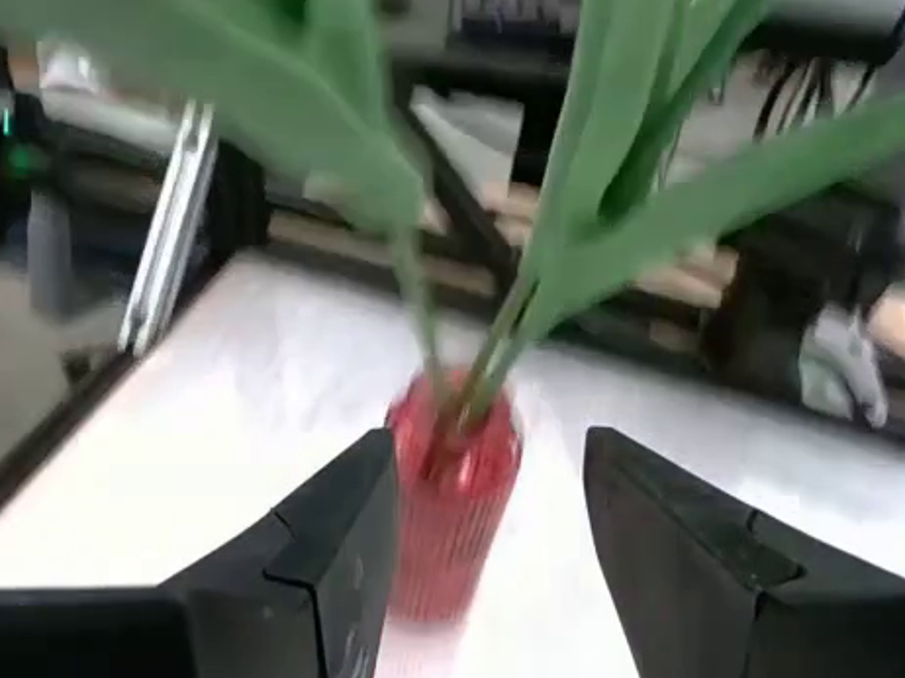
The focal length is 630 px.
Question: Looking through the wrist camera, do I go up or down to face the red vase head-on?
Answer: Down.

Question: What's the approach distance from the fingertips to the red vase?
Answer: Around 9.4 cm.

Question: lateral delta fingertips to the red vase
Answer: Left 0.2 cm.

